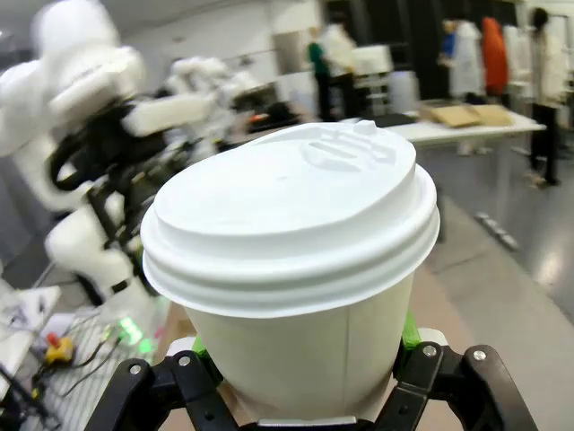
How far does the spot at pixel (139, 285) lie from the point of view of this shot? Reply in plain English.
Roughly 0.82 m.

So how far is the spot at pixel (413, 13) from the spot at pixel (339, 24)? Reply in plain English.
About 2.77 m.

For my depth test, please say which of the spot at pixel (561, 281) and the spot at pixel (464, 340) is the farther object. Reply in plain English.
The more distant is the spot at pixel (561, 281).

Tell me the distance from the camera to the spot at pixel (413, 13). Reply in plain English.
5.12 m.

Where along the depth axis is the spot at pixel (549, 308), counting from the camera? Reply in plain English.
It's roughly 1.38 m from the lens.

